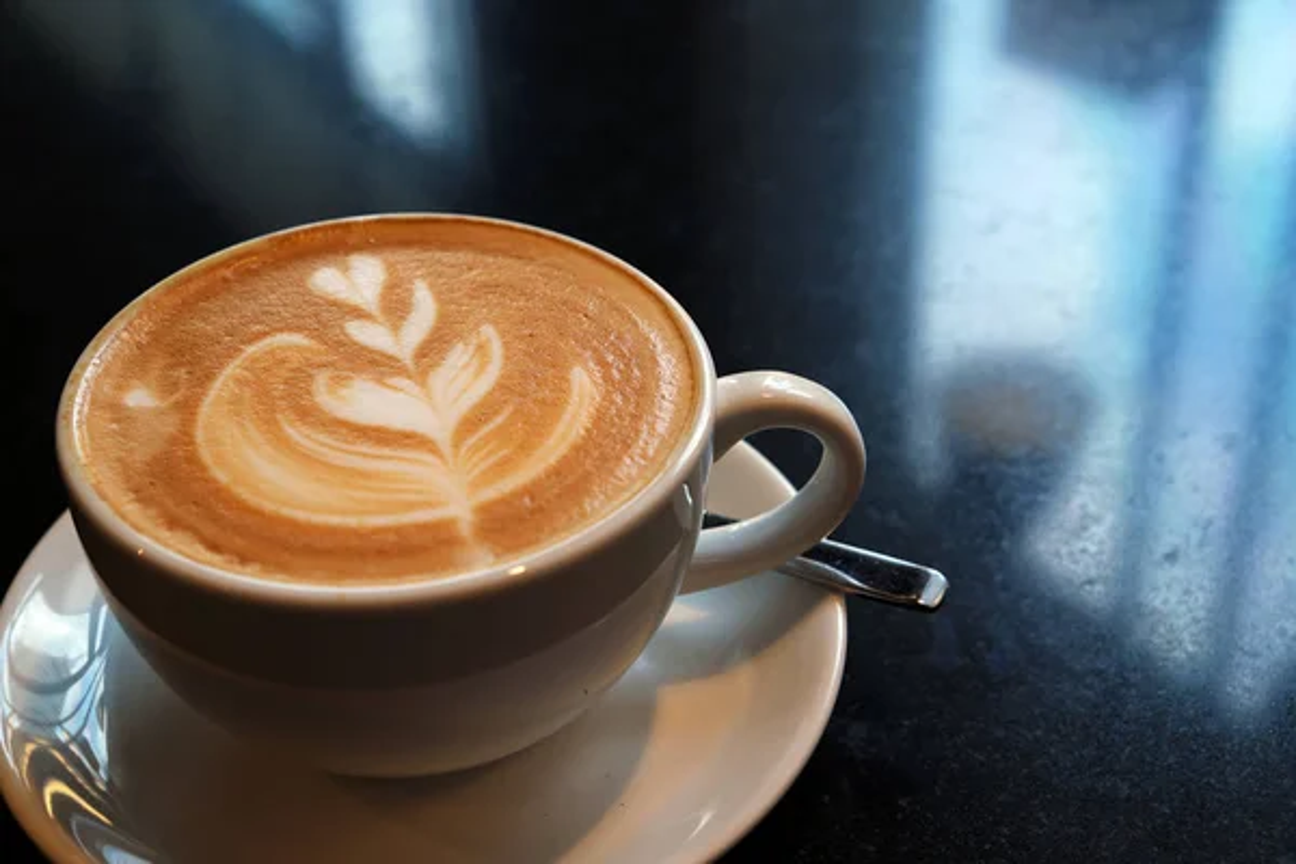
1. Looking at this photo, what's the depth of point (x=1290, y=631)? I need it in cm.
About 37.8 centimeters
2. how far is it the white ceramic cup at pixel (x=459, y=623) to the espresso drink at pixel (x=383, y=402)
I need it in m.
About 0.052 meters
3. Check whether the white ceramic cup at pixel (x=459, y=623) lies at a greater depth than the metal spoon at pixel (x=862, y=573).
Nope
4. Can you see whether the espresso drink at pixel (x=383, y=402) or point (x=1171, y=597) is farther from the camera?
Point (x=1171, y=597)
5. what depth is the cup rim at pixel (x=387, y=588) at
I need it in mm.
About 291 millimeters
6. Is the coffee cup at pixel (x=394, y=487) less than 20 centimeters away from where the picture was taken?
Nope
